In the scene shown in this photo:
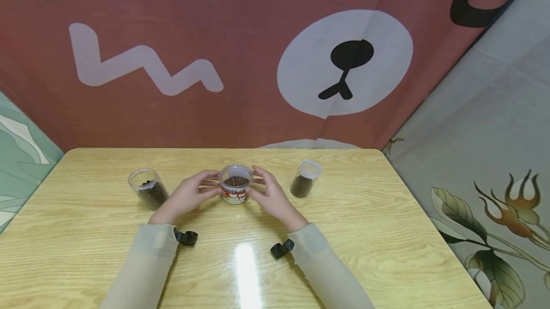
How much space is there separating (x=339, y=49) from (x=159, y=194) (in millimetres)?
534

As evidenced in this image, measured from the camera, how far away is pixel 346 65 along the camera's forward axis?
47.3 centimetres

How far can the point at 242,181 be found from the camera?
53.4cm

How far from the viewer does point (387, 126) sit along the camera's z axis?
2.203 ft

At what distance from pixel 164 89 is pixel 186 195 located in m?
0.275

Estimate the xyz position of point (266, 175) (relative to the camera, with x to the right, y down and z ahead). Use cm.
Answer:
(-1.6, 5.3, 46.1)

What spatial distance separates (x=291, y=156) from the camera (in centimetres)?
66.6

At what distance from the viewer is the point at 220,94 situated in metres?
0.493

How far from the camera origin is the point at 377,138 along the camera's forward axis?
0.719 metres

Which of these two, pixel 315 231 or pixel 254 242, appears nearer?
pixel 315 231

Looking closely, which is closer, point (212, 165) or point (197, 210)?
point (197, 210)

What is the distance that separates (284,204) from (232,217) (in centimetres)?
15.0

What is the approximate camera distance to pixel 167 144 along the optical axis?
0.610 meters

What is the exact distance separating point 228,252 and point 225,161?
0.284 m

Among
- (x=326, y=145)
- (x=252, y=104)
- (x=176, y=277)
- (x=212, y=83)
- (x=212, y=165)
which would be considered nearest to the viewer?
(x=176, y=277)

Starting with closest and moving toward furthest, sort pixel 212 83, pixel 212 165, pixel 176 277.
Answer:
pixel 176 277 → pixel 212 83 → pixel 212 165

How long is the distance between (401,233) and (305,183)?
11.17 inches

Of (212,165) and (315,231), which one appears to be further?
(212,165)

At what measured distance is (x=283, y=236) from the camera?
0.477m

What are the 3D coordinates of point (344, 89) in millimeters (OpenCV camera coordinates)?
(189, -192, 537)

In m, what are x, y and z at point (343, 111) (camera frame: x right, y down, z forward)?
(0.203, -0.138, 0.588)

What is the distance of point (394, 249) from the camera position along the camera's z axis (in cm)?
49.1

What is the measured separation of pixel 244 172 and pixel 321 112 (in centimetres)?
28.6
